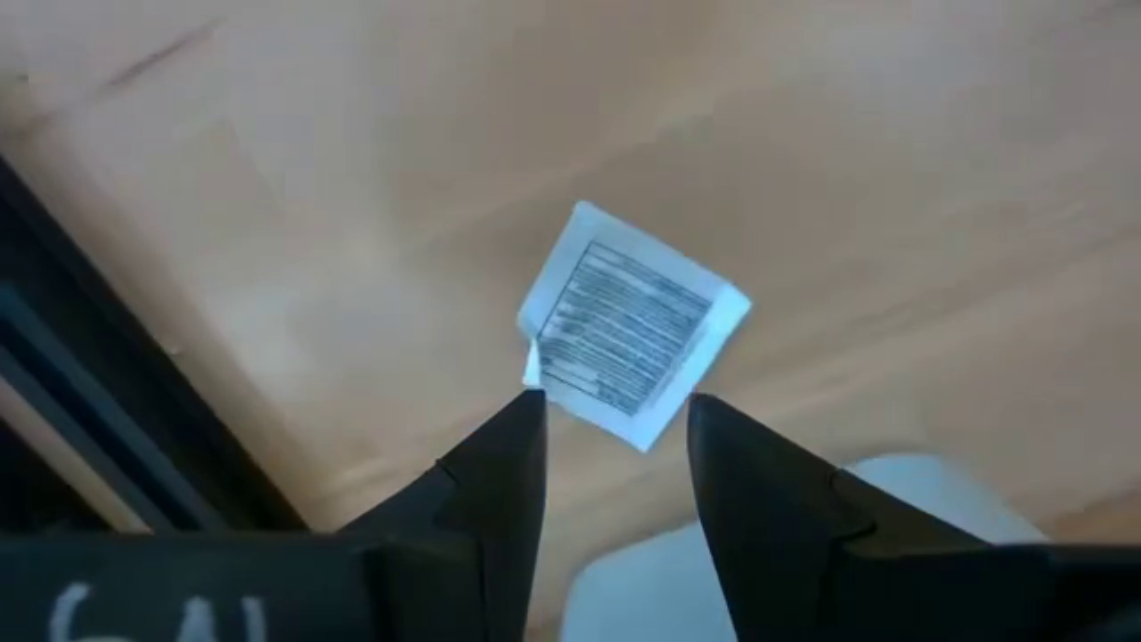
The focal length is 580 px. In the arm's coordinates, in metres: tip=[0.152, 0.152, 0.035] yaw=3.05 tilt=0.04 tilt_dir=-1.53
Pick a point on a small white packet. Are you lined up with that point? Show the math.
Small white packet: at (632, 314)
Where the gripper would land: (615, 353)
Offset right in the image ~ 0.004 m
Offset up in the image ~ 0.011 m
Image right, in the arm's axes = (cos(yaw), sin(yaw)) = (cos(3.05), sin(3.05)) = (-0.996, 0.091)
Image up, in the arm's axes = (-sin(yaw), cos(yaw)) = (-0.091, -0.996)
Move = offset right * image right + offset up * image up = 0.004 * (-0.996, 0.091) + 0.011 * (-0.091, -0.996) = (-0.005, -0.011) m
New position = tip + move = (0.152, 0.152) + (-0.005, -0.011) = (0.147, 0.141) m
Length of the move = sqrt((-0.005)**2 + (-0.011)**2) = 0.012 m
Lined up (within 0.02 m)? 0.012 < 0.02, so yes
